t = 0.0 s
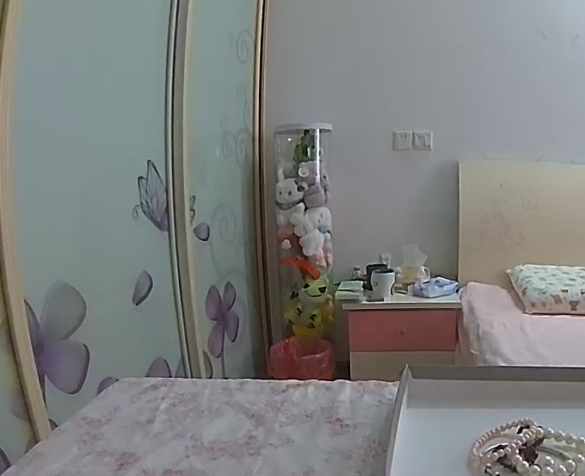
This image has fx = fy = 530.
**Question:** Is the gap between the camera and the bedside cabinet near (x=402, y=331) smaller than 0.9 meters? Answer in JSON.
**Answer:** {"answer": false}

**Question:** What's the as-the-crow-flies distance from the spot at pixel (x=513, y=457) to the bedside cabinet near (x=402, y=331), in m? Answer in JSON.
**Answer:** {"answer_m": 1.73}

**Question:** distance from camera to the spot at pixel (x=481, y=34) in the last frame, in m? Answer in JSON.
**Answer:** {"answer_m": 2.21}

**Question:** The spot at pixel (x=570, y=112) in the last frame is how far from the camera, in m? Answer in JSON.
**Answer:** {"answer_m": 2.14}

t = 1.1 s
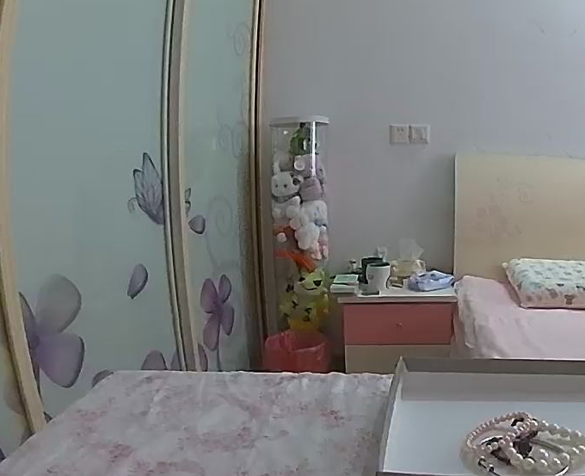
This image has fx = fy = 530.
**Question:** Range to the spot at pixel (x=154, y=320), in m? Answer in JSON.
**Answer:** {"answer_m": 1.51}

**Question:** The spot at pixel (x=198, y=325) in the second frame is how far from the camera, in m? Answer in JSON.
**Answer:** {"answer_m": 1.75}

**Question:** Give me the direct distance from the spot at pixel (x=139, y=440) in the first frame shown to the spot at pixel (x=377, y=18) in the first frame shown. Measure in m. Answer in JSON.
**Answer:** {"answer_m": 2.27}

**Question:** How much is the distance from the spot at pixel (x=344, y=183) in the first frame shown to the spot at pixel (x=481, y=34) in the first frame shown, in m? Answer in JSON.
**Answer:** {"answer_m": 0.94}

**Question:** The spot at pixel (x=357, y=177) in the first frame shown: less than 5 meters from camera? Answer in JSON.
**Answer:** {"answer": true}

